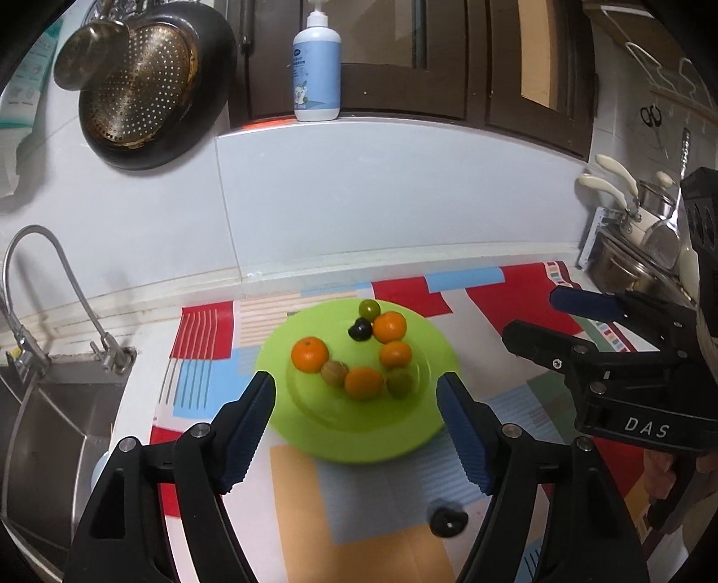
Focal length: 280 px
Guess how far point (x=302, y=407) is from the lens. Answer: From where the picture was taken, point (x=302, y=407) is about 10.0 inches away.
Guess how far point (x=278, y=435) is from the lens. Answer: From where the picture was taken, point (x=278, y=435) is about 9.3 inches away.
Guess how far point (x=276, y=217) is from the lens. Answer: From where the picture was taken, point (x=276, y=217) is about 13.2 inches away.
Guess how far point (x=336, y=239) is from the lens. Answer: From where the picture was taken, point (x=336, y=239) is about 14.8 inches away.
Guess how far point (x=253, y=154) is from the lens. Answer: From where the picture was taken, point (x=253, y=154) is about 10.9 inches away.
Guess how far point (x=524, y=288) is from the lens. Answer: From where the picture was taken, point (x=524, y=288) is about 16.6 inches away.
